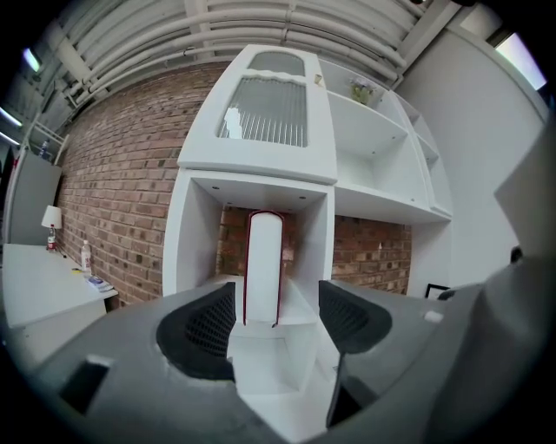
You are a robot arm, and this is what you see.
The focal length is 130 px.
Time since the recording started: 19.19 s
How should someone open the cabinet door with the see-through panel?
Pull it open gently and avoid knocking or pressing on the clear panel.
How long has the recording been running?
19.19 seconds
Which is the closer of the two, the surface at (254, 244) or the surface at (261, 109)?
surface at (254, 244)
Looking at this photo, what's the depth of the surface at (387, 159)? Answer in centimetres. Number only.
46.9
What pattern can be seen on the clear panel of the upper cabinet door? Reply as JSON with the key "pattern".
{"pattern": "vertical ribs"}
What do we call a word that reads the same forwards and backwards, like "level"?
A word that reads the same in both directions is called a palindrome.
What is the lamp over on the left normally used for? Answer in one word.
Lighting
Less than 13 cm from the camera: is that where the spot at (263, 264) is? Reply YES or NO.
NO
